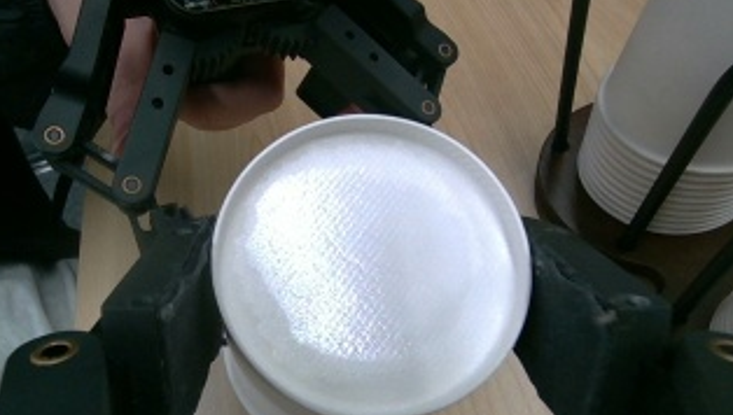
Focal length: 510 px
Q: Estimate the distance from the camera to the surface at [470, 315].
A: 8.5 centimetres
Q: How far off is the surface at [484, 171] from whoever took this picture?
A: 9.3 centimetres
Q: how far between the surface at [470, 315] and the surface at [47, 122]
A: 11.4 centimetres
